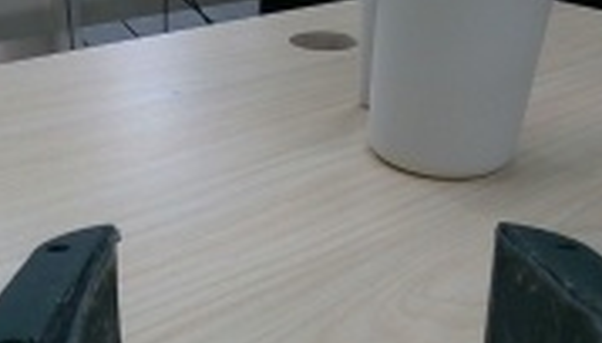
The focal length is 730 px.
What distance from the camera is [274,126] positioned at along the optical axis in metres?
0.38

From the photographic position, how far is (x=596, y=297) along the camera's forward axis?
0.08 metres

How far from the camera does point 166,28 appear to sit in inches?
71.62

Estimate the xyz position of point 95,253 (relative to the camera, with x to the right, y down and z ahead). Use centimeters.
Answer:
(-2.6, 1.1, 9.1)

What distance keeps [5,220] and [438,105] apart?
185 mm

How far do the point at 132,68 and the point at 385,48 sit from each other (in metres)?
0.20

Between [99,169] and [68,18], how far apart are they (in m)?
1.41

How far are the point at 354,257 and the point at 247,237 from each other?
0.138ft

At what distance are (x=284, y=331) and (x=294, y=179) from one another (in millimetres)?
107

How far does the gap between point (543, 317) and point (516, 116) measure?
0.25 meters

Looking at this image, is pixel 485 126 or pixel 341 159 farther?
pixel 341 159

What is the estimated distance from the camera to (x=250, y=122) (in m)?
0.39

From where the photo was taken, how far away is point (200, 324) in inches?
9.07

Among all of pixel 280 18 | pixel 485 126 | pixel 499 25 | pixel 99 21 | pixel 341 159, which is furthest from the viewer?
pixel 99 21

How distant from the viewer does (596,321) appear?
0.256ft

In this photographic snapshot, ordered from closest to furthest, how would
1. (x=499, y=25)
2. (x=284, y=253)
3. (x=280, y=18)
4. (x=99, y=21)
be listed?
(x=284, y=253) < (x=499, y=25) < (x=280, y=18) < (x=99, y=21)

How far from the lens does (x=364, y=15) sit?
1.238 ft

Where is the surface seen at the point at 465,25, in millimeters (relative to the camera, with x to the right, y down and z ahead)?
(64, -57, 299)

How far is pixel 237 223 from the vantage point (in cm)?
28.9

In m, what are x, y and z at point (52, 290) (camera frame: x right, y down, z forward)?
(-0.028, 0.013, 0.079)

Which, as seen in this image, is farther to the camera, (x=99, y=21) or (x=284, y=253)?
(x=99, y=21)

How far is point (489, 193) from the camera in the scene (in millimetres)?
321

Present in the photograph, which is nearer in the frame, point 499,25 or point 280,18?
point 499,25
